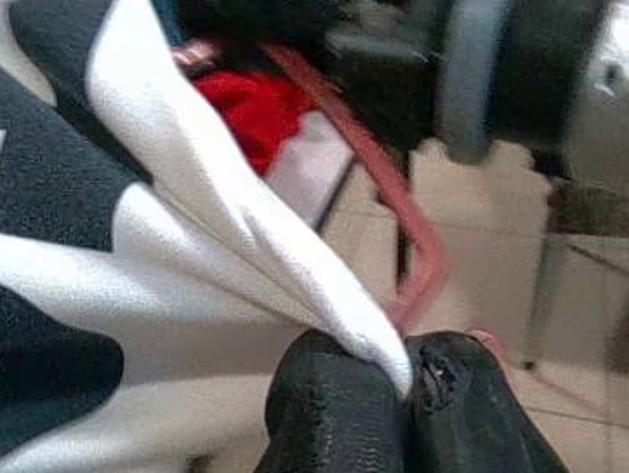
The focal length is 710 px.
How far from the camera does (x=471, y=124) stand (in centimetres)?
19.7

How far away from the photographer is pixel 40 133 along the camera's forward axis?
0.105 meters

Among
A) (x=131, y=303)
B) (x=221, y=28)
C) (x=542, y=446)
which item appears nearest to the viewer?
(x=542, y=446)

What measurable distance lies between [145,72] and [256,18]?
0.126 meters

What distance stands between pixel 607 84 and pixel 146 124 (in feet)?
0.418

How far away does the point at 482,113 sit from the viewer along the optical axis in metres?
0.196

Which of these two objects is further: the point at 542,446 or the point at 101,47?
the point at 101,47

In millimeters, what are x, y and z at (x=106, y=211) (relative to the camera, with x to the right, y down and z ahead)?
(-29, -3, 98)

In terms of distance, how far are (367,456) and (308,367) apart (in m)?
0.015

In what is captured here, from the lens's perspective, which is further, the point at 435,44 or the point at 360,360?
the point at 435,44

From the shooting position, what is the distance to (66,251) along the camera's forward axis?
9.9 centimetres

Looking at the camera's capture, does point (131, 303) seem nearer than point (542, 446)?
No

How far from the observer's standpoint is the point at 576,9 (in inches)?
7.39

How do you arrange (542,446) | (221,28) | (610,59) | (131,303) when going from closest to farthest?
(542,446)
(131,303)
(610,59)
(221,28)

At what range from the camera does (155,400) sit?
0.105 m

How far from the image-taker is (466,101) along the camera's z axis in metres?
0.193

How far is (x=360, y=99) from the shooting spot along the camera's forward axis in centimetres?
20.8

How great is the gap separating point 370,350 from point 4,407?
61 millimetres

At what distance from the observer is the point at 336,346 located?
82mm

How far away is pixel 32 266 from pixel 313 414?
5.0 centimetres

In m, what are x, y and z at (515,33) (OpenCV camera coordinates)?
(0.053, -0.053, 0.189)

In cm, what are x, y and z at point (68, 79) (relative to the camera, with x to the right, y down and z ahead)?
(-3.7, -2.3, 10.7)

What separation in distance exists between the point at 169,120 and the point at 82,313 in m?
0.029
